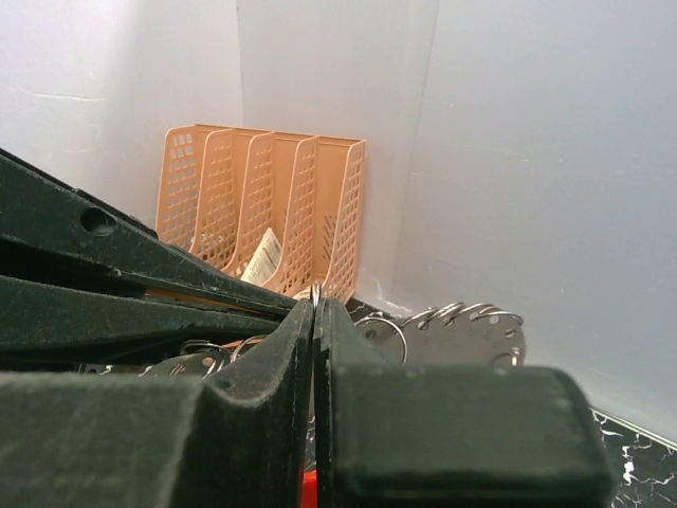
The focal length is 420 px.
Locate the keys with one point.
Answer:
(465, 327)

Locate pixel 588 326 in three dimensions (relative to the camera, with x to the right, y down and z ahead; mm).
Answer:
(319, 88, 528)

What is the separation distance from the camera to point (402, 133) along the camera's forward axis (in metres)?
0.642

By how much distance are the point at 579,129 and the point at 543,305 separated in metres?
0.228

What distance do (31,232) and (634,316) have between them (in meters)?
0.583

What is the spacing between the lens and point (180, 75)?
2.444 feet

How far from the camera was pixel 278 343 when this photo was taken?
3.81 inches

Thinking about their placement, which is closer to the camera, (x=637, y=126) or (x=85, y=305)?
(x=85, y=305)

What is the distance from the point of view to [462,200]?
60.4cm

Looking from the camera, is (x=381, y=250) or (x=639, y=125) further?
(x=381, y=250)

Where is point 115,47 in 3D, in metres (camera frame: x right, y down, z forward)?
(-0.357, -0.336, 0.657)

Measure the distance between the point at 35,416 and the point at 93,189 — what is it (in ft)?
2.555

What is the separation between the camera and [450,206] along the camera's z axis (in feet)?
2.032

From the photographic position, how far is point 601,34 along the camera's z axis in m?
0.451

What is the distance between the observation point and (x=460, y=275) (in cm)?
63.2

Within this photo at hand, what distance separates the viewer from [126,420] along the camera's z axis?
31 mm

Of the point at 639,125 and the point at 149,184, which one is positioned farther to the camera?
the point at 149,184

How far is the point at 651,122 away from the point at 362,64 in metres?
0.401
